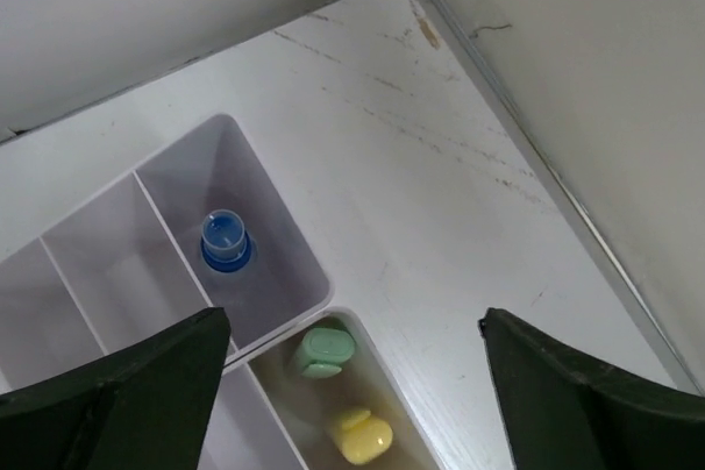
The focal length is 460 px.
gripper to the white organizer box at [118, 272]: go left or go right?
left
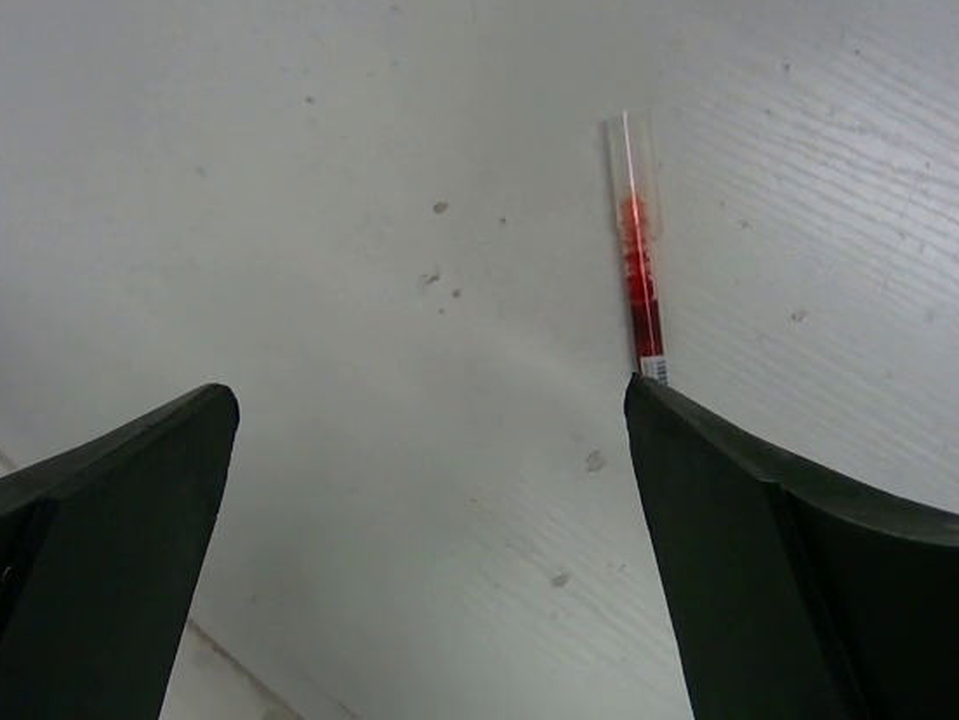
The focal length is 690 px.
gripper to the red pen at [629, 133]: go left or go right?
right
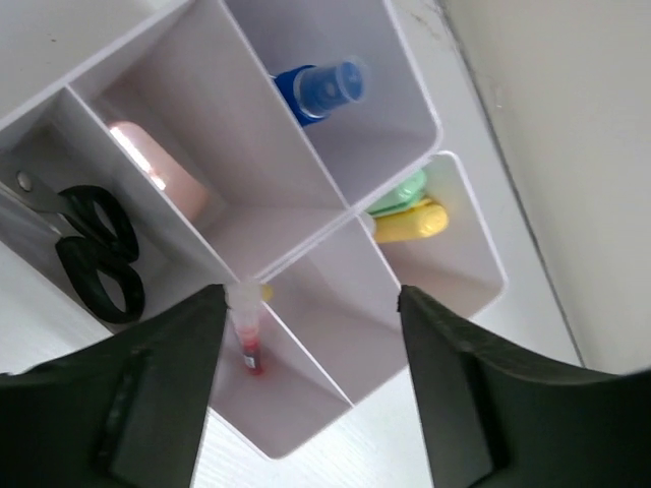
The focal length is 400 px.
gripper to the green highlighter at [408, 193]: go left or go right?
right
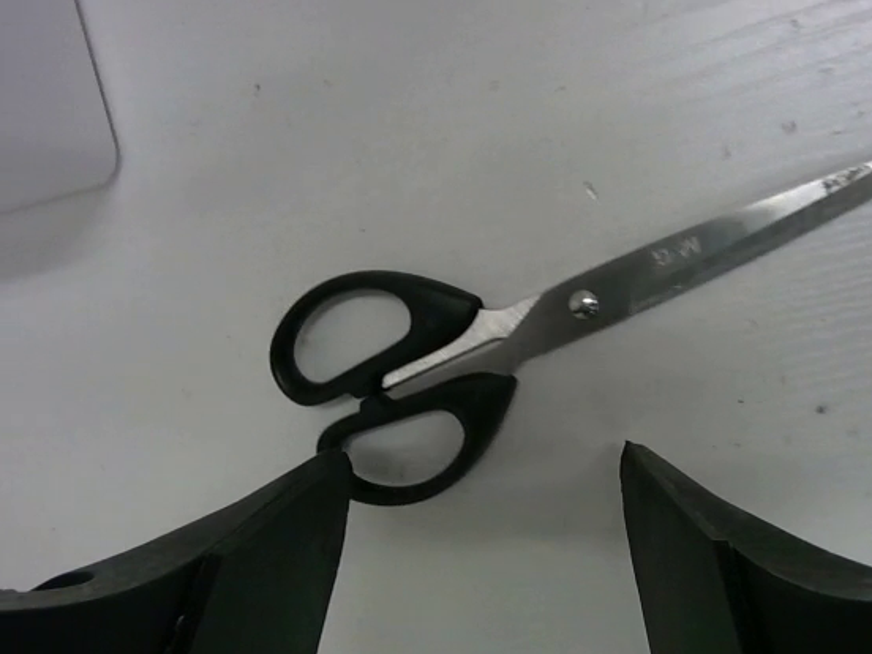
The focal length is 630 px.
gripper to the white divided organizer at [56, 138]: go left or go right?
left
